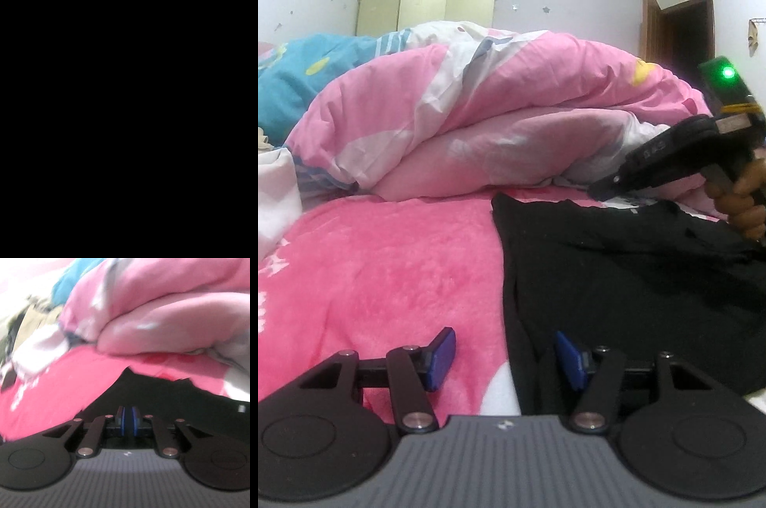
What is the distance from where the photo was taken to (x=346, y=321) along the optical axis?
15.6 centimetres

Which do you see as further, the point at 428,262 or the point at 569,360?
the point at 428,262

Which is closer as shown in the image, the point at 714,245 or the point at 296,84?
the point at 714,245

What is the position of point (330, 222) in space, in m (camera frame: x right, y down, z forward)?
(-0.224, -0.041, 0.309)

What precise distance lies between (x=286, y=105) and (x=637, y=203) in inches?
26.51

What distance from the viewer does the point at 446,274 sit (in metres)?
0.224

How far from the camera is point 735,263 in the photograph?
0.273 m

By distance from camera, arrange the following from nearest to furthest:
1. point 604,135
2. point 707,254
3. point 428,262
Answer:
point 428,262, point 707,254, point 604,135

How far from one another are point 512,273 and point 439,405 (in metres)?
0.124

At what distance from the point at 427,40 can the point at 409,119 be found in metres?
0.283

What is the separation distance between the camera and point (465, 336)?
16.2 cm

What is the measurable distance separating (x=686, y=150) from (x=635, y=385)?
158 mm

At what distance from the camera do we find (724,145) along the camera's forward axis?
0.154 metres

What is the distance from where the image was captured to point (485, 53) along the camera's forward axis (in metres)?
0.338

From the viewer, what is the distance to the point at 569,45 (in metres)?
0.382

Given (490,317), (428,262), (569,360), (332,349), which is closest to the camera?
(569,360)

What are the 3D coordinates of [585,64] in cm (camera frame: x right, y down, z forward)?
(12.0, -30.7, 38.9)

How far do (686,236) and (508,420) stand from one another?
1.202 ft

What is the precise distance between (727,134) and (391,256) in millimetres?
283

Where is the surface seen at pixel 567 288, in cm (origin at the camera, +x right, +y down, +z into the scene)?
(4.1, 2.5, 21.2)

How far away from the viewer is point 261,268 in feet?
0.651

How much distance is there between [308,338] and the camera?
0.455 ft

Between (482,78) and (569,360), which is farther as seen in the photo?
(482,78)
